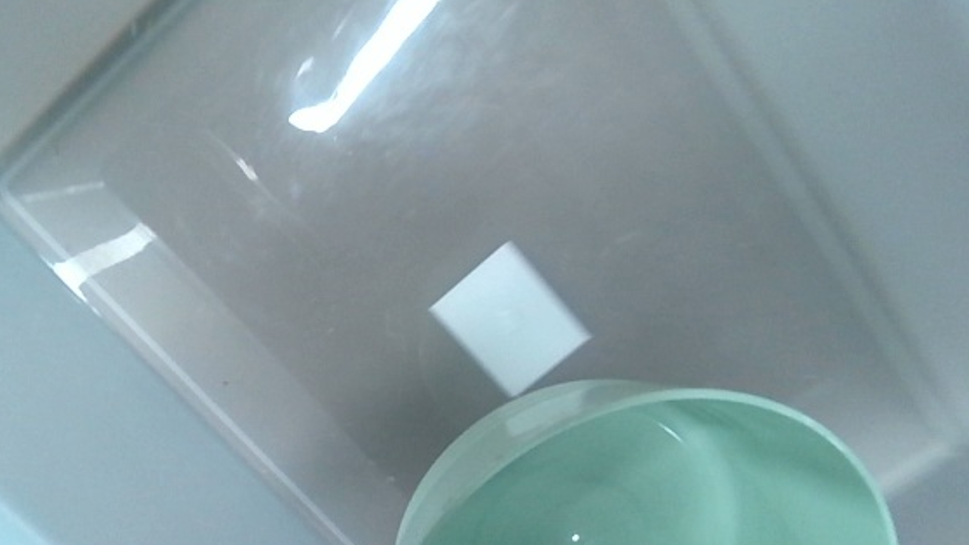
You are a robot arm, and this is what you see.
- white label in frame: Yes.
